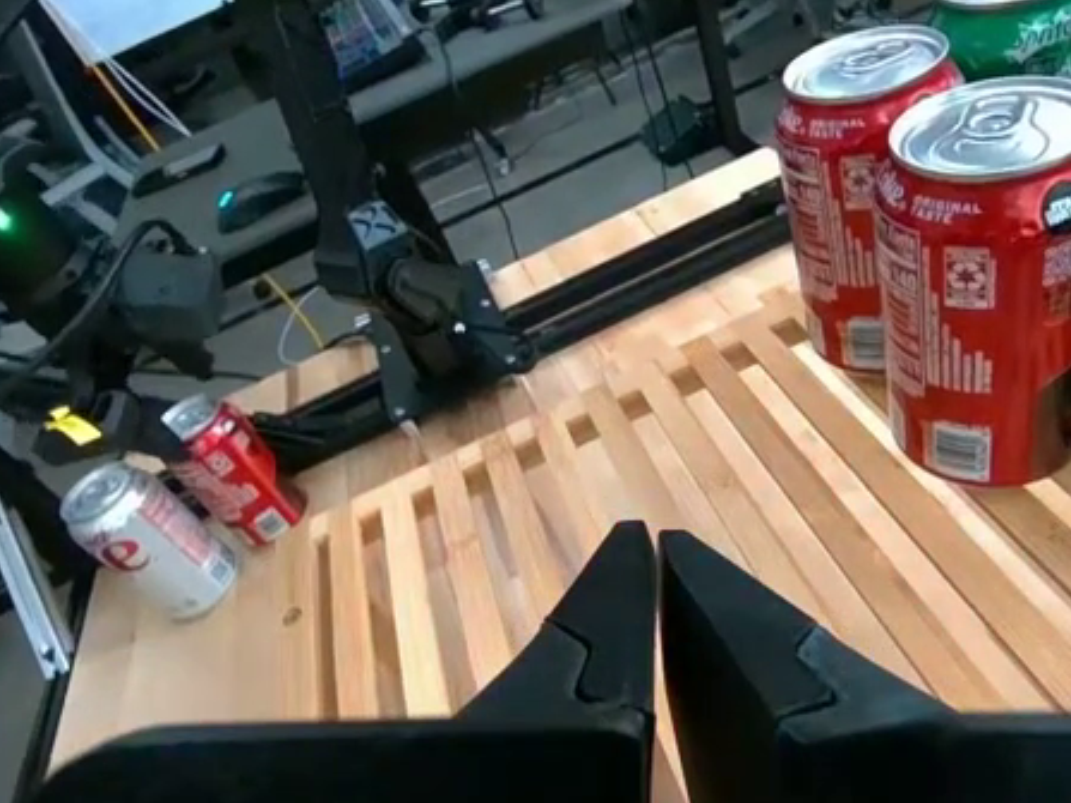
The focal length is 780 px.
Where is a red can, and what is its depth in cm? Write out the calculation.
Position in the image: (255, 502)
Endpoints: (180, 403), (277, 537)
Span in the image = sqrt((277 - 180)**2 + (537 - 403)**2) = 165 px
Real span ~ 13.1 cm
Depth = focal length * real span / span in the image = 780 * 13.1 / 165 = 61.9 cm
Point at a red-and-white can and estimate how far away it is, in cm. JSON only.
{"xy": [1000, 180], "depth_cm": 19.6}
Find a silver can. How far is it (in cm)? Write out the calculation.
Position in the image: (132, 526)
Endpoints: (81, 480), (218, 600)
Span in the image = sqrt((218 - 81)**2 + (600 - 480)**2) = 182 px
Real span ~ 13.2 cm
Depth = focal length * real span / span in the image = 780 * 13.2 / 182 = 56.6 cm
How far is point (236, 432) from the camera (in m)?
0.587
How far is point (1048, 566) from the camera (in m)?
0.247
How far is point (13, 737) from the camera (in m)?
1.758
